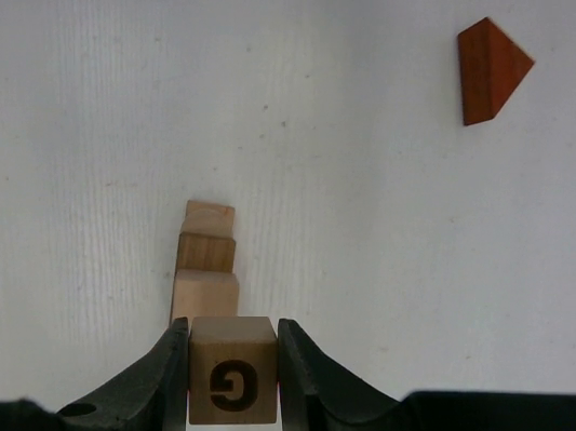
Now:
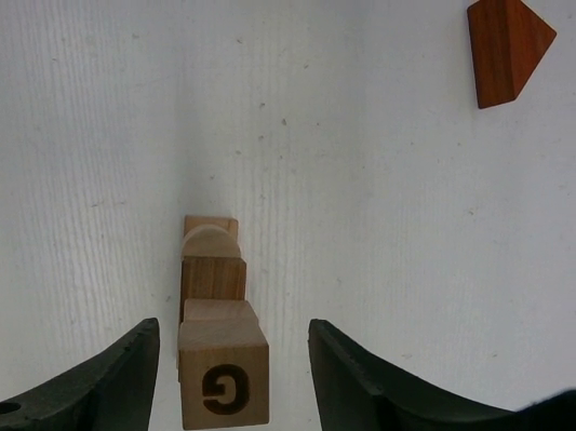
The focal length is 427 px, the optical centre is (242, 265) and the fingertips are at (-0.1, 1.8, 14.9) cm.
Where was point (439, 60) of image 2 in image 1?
[429, 79]
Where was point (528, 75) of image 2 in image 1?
[506, 98]
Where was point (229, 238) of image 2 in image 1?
[224, 220]
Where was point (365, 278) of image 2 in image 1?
[349, 272]
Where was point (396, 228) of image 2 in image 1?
[380, 229]
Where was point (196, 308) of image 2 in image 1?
[186, 276]
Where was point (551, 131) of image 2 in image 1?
[530, 152]
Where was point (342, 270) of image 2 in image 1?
[327, 263]
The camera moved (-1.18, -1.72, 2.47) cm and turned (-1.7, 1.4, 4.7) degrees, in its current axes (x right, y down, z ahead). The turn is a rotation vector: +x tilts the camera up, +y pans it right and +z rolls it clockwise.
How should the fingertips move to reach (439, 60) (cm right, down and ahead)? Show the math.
In image 1: (429, 79)
Lens distortion: small
Without the rotation = (429, 79) rotated by (1.7, -1.4, -4.7) degrees = (403, 51)
Disparity in x = 403 - 439 = -36 px
Pixels from centre = 403 - 242 = 161 px
Depth = (focal length × move right - pixels from centre × move ahead) / disparity = (427 × (-1.18) - 161 × 2.47) / (-36) = (-503.86 - 397.67) / (-36) = -901.53 / (-36) = 25.0 cm
Right of the camera ≈ 11.8 cm
Down from the camera ≈ -12.2 cm
Offset = (right, down, depth) - fingertips = (11.8, -12.2, 25.0) - (-0.1, 1.8, 14.9) = (11.9, -14.0, 10.1) cm
Would the fingertips close on that exact spot? no
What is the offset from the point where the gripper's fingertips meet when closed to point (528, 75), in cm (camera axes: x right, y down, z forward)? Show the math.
In image 1: (506, 98)
Lens distortion: small
Without the rotation = (506, 98) rotated by (1.7, -1.4, -4.7) degrees = (480, 65)
Disparity in x = 480 - 528 = -48 px
Pixels from centre = 480 - 242 = 238 px
Depth = (focal length × move right - pixels from centre × move ahead) / disparity = (427 × (-1.18) - 238 × 2.47) / (-48) = (-503.86 - 587.86) / (-48) = -1091.72 / (-48) = 22.7 cm
Right of the camera ≈ 15.5 cm
Down from the camera ≈ -10.3 cm
Offset = (right, down, depth) - fingertips = (15.5, -10.3, 22.7) - (-0.1, 1.8, 14.9) = (15.6, -12.1, 7.8) cm
Would the fingertips close on that exact spot? no
